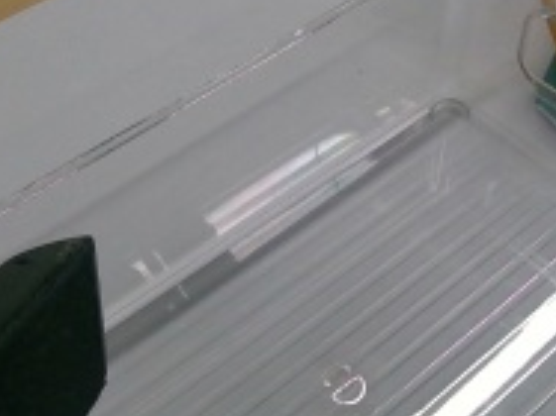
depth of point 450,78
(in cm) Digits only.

30.1

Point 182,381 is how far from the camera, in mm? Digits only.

226

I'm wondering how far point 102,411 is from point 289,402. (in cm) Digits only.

6.5

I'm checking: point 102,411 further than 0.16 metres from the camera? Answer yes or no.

yes

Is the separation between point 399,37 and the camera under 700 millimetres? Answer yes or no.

yes

